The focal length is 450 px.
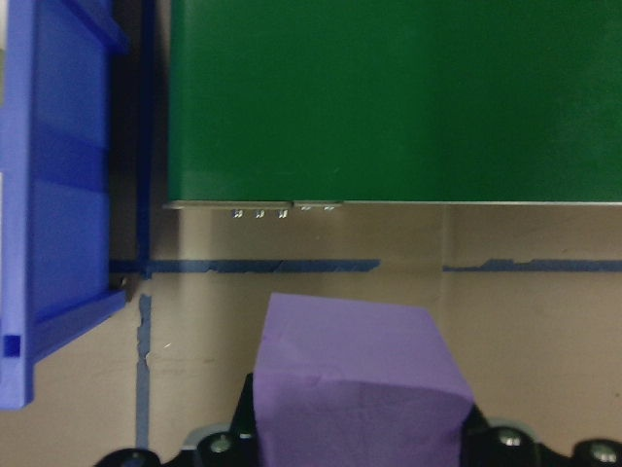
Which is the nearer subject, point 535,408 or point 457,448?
point 457,448

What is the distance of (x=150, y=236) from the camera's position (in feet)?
1.138

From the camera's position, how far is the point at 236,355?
0.353 m

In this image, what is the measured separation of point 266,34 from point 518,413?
1.139 feet

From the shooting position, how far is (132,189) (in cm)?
34.5

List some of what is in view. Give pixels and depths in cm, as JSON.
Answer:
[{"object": "purple block", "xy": [360, 379], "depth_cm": 11.8}]

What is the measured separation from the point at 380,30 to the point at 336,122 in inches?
2.57

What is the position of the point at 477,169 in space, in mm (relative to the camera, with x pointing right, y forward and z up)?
(107, 295, 42)

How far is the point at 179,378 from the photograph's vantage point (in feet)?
1.151

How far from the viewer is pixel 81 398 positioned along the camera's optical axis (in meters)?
0.346

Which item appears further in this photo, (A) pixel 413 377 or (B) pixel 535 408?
(B) pixel 535 408

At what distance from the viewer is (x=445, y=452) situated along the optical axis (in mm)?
122

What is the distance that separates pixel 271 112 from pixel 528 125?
0.556 feet

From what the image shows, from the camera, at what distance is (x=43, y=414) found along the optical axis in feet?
1.130

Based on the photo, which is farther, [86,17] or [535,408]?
[535,408]

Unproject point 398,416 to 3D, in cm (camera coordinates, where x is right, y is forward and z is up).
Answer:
(2.2, 11.9, -4.9)

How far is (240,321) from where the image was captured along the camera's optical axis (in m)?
0.353

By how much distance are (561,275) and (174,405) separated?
328 millimetres
